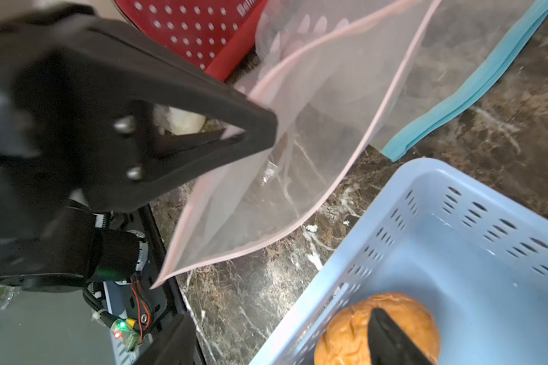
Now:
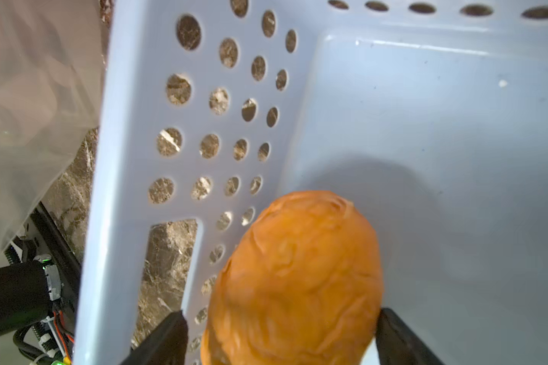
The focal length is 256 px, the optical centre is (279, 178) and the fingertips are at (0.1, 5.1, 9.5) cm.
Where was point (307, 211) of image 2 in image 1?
[415, 312]
